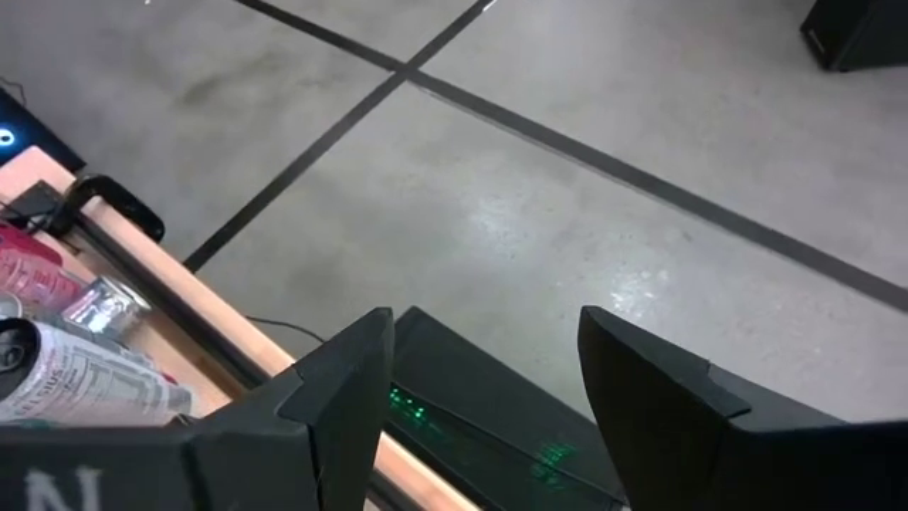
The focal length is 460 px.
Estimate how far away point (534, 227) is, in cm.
146.2
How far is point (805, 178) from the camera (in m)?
1.440
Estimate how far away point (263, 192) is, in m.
1.659
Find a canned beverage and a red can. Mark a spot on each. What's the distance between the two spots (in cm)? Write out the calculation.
Canned beverage: at (108, 307), depth ≈ 39.9 cm
Red can: at (36, 278), depth ≈ 39.4 cm
Difference across the image ≈ 6.4 cm
Depth difference = 39.9 − 39.4 = 0.5 cm
Distance = √(difference across the image² + depth difference²) = √(6.4² + 0.5²) = 6.4 cm
